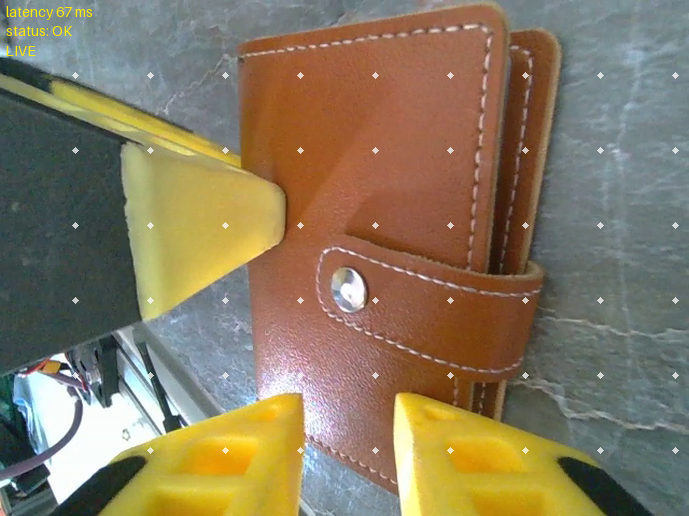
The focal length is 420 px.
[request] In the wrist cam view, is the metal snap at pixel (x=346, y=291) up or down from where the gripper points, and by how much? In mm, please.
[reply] 25 up
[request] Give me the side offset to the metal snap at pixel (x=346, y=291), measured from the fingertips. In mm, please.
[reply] 1 to the left
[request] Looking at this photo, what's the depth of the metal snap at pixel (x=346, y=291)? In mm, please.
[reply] 92
